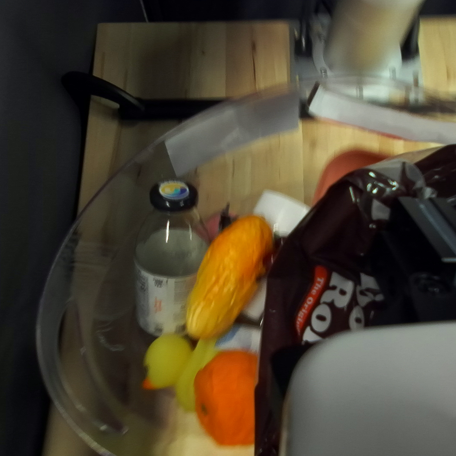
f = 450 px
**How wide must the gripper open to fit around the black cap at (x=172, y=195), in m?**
Best guess: 0.040 m.

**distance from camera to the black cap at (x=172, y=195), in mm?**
Roughly 378 mm from the viewpoint.

